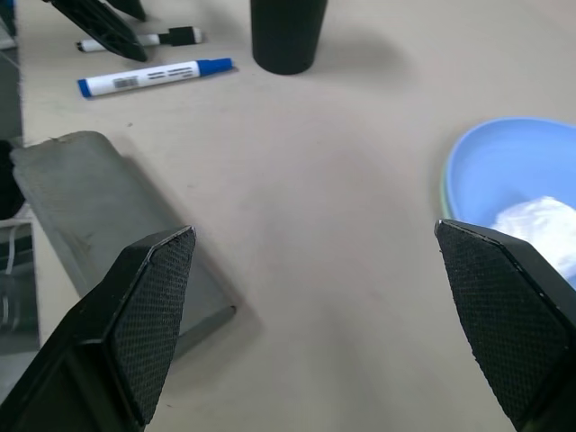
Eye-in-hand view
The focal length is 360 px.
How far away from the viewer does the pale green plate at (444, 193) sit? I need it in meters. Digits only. 0.239
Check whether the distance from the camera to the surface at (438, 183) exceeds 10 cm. Yes
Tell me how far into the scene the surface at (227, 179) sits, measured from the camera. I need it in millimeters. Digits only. 252
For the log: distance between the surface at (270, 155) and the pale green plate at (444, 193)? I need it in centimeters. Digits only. 12.4
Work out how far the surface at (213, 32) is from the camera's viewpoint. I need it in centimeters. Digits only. 34.4
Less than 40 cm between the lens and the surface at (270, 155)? Yes
